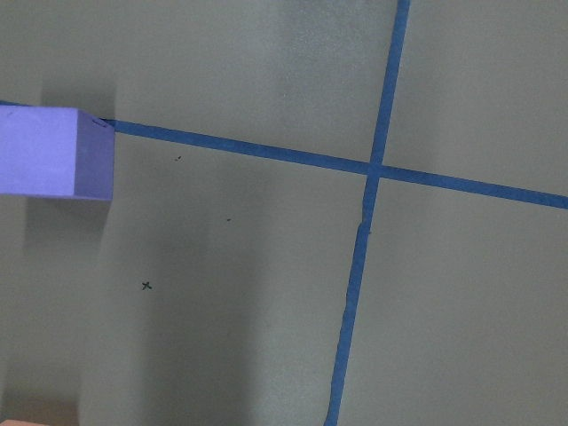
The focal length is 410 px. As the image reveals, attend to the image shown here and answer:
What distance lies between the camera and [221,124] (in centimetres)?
33.3

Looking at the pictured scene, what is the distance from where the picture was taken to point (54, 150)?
270 mm

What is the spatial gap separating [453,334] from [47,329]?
0.33 metres

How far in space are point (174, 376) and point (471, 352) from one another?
0.785 ft

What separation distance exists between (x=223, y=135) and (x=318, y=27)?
0.383 feet

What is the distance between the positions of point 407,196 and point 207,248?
0.549 ft

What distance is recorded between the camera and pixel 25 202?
13.07 inches

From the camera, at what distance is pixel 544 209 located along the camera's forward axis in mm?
331

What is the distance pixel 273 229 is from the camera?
0.33 m

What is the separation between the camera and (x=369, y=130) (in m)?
0.33

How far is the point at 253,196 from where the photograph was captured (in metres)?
0.33

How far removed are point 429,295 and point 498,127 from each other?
0.15m

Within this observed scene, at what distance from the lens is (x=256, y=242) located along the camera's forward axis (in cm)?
33.1

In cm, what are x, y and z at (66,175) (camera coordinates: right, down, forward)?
(-14.4, -2.4, 27.1)

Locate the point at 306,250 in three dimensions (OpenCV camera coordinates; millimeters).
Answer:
(17, 32, 331)

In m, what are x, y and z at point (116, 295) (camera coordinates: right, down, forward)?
(-0.136, 0.067, 0.330)

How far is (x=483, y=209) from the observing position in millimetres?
331

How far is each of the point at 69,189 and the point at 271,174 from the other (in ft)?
0.48
